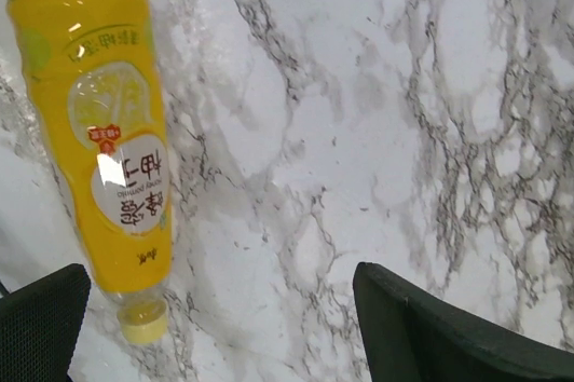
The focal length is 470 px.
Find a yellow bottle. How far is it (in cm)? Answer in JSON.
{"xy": [78, 3], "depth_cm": 20.0}
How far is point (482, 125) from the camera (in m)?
0.335
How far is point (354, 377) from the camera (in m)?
0.381
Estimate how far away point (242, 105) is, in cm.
29.8
